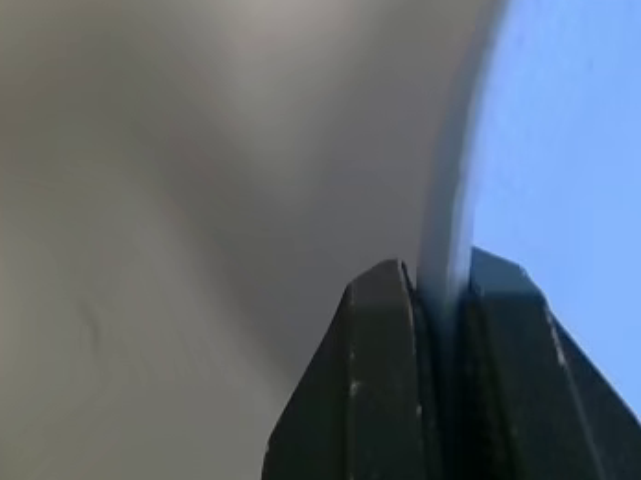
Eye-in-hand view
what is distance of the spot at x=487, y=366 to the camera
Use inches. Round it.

approximately 3 inches

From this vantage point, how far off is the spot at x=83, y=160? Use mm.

approximately 116 millimetres

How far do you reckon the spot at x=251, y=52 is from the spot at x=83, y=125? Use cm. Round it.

approximately 4 centimetres

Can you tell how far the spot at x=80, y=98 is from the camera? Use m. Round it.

approximately 0.12 metres

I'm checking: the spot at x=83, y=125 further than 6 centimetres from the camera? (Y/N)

Y

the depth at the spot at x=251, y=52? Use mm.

approximately 141 millimetres

